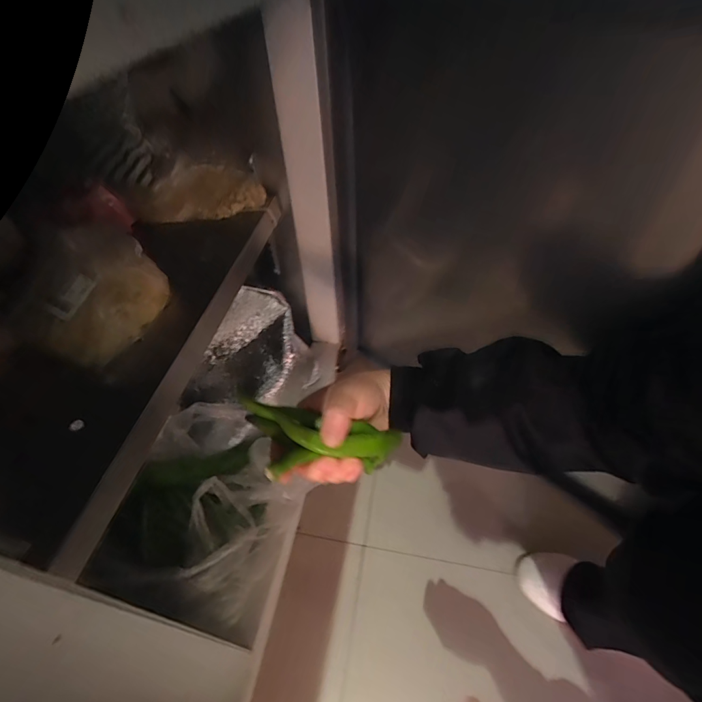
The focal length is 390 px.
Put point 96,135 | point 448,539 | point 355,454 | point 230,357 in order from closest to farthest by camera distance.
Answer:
point 355,454, point 96,135, point 230,357, point 448,539

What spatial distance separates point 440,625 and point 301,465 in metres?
0.53

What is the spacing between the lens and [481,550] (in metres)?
0.72

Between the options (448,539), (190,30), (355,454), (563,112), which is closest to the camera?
(355,454)

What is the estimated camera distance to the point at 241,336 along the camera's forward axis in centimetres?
59.7

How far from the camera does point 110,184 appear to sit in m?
0.47

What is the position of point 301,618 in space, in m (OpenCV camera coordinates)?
(-0.084, 0.458, 0.660)

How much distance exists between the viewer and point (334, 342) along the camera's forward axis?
777 mm

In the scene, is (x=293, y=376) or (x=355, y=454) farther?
(x=293, y=376)

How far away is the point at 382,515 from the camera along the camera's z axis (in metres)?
0.76

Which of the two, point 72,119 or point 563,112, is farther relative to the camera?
point 72,119

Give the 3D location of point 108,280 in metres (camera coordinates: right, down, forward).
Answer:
(-0.212, -0.062, 0.337)

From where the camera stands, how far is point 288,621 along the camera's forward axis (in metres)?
0.65

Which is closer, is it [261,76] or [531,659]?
[261,76]

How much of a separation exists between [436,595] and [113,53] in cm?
90.3

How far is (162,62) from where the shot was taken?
44.4cm

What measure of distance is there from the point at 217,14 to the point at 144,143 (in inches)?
7.18

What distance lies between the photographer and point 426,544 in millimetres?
729

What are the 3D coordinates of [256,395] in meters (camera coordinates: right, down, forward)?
(-0.143, 0.066, 0.581)

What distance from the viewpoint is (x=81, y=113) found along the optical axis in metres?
0.45

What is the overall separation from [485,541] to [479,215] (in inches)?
23.66

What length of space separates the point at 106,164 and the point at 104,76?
0.308 feet

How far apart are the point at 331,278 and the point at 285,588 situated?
0.55 meters
